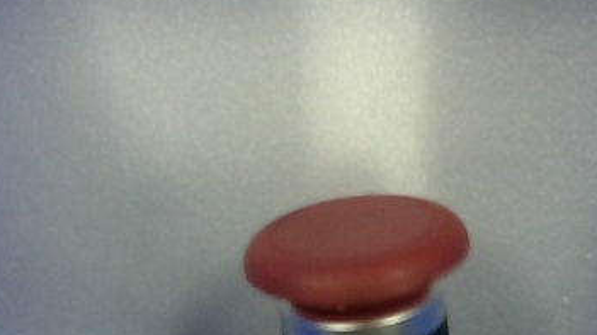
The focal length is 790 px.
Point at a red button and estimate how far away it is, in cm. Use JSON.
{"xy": [347, 259], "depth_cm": 12.9}
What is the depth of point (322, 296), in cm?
12.6
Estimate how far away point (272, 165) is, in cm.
15.6
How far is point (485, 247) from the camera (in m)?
0.161
